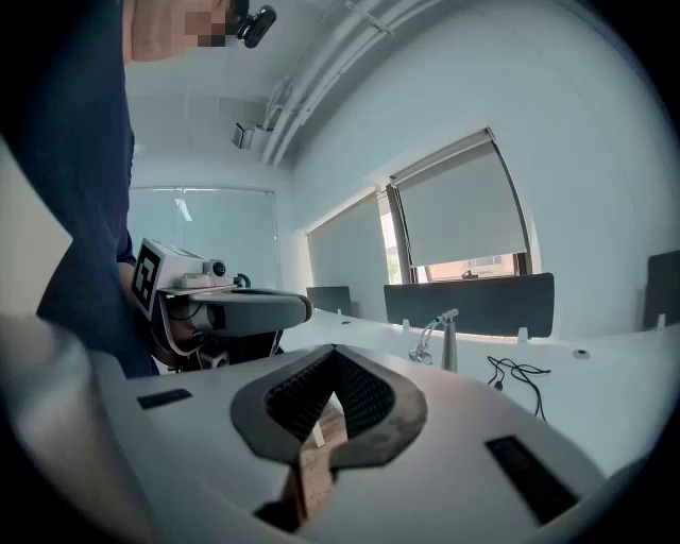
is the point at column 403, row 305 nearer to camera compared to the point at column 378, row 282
Yes
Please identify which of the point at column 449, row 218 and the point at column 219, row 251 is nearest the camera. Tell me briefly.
The point at column 449, row 218.
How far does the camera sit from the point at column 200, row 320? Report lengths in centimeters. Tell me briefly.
About 11.1 centimetres.
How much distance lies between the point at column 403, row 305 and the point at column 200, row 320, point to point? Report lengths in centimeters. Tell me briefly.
Somewhere around 89.7 centimetres.
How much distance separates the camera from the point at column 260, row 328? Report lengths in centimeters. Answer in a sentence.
The depth is 11.7 centimetres.
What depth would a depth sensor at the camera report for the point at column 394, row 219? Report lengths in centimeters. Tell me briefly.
Approximately 113.9 centimetres.
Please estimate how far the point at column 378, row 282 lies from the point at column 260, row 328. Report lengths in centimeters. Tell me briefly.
About 117.3 centimetres apart.
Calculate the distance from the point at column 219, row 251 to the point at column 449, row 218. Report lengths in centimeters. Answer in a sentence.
My estimate is 220.2 centimetres.
